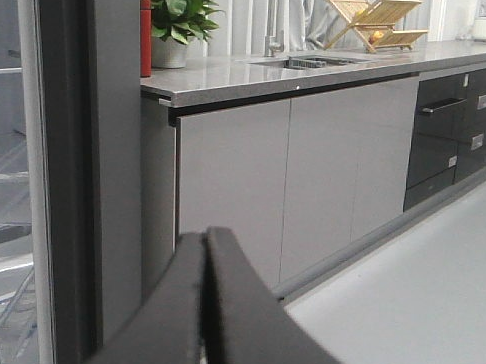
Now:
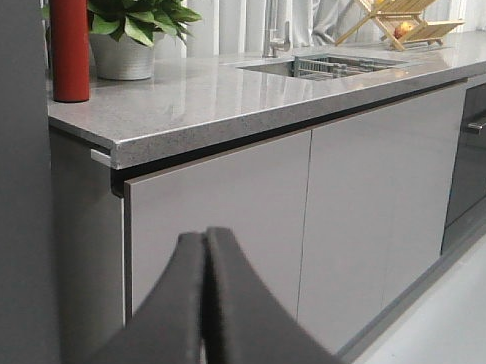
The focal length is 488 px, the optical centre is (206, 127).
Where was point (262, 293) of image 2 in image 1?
on the gripper
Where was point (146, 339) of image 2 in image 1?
on the gripper
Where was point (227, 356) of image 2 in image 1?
on the gripper
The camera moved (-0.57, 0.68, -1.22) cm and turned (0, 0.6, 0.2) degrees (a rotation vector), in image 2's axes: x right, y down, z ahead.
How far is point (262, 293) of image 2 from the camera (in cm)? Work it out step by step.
In image 1: it moves with the camera, so can't triangulate
Estimated depth ≈ 8.5 cm
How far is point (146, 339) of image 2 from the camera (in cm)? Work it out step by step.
In image 1: it moves with the camera, so can't triangulate
Estimated depth ≈ 7.1 cm
